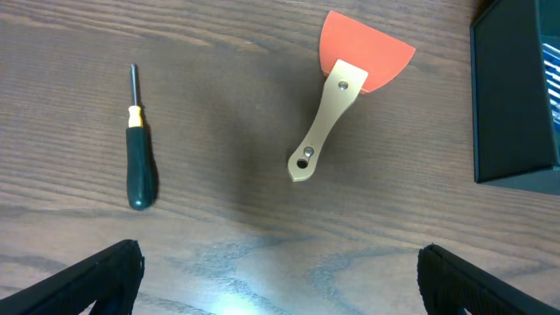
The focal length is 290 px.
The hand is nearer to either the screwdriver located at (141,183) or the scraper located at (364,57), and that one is the screwdriver.
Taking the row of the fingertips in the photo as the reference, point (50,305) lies below it.
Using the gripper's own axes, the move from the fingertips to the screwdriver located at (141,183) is 12.3 cm to the left, 5.7 cm down and 14.2 cm forward.
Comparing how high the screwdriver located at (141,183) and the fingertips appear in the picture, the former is higher.
